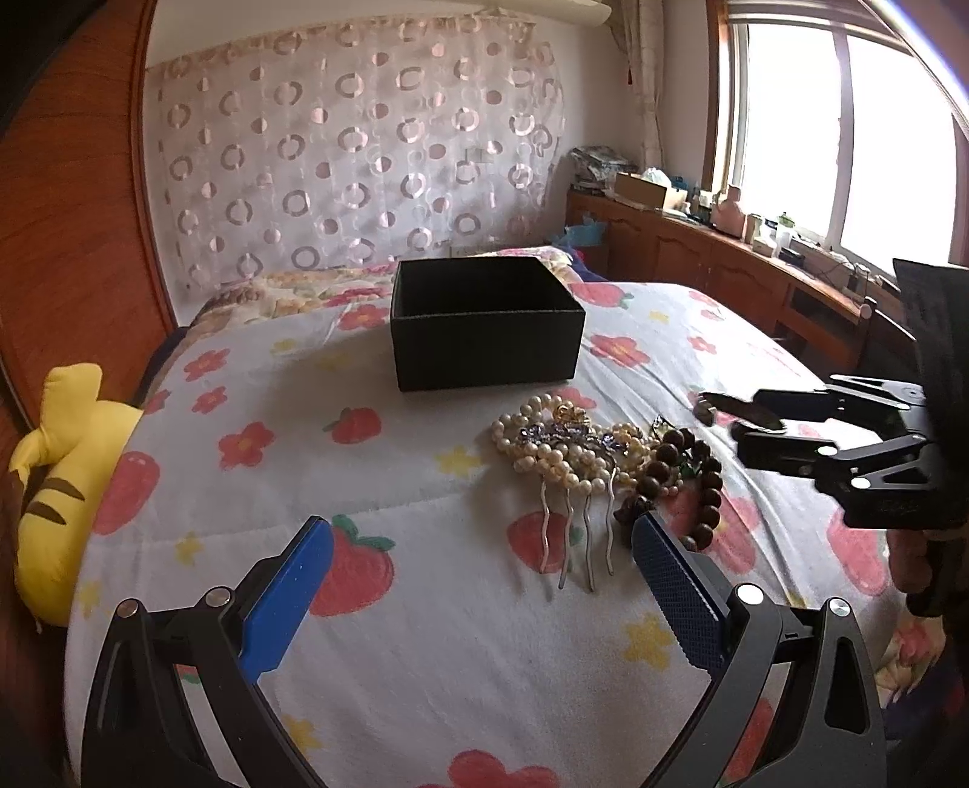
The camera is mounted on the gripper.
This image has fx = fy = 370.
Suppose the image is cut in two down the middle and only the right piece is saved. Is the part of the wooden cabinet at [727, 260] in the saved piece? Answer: yes
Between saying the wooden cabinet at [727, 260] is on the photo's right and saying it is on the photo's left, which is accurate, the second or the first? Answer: the first
